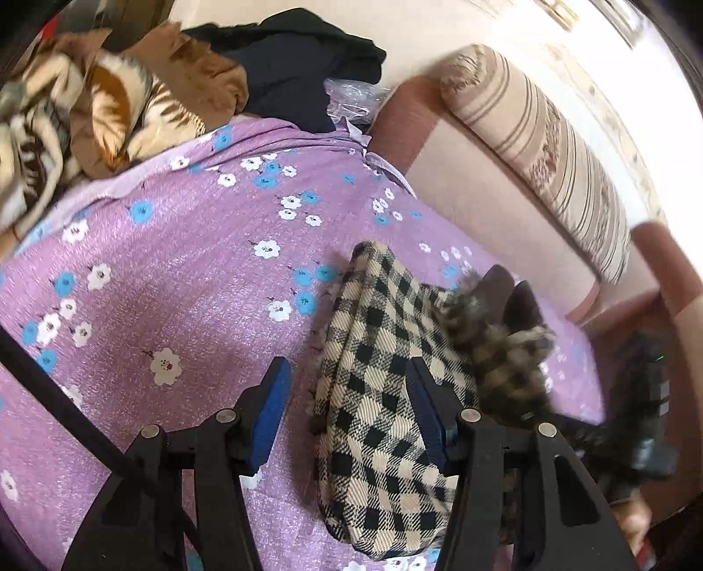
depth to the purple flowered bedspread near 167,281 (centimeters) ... 16.8
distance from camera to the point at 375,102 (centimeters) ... 46.4
